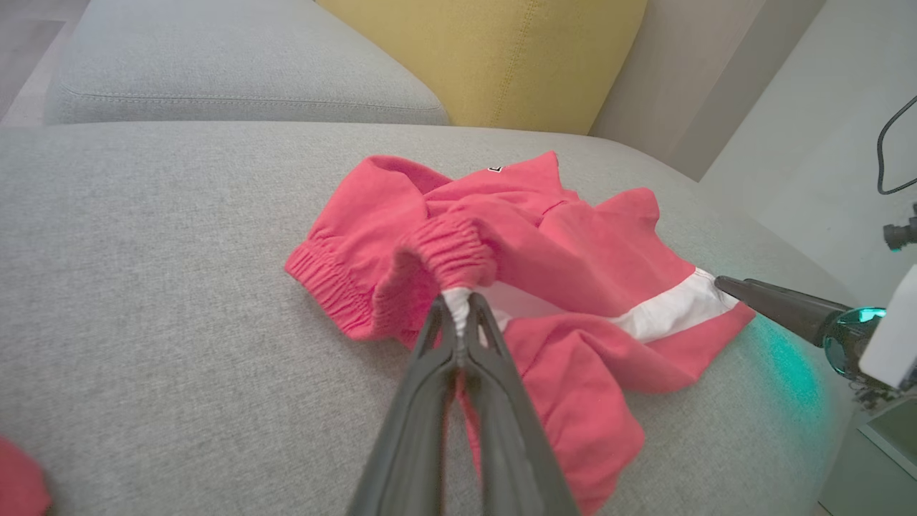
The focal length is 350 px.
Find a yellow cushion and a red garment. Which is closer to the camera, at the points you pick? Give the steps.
Yellow cushion: pixel (517, 59), depth ≈ 57.2 cm
Red garment: pixel (438, 241), depth ≈ 10.5 cm
Depths: 10.5 < 57.2
Closer: red garment
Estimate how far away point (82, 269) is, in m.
0.15
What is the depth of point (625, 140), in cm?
74.6
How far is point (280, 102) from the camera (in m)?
0.47
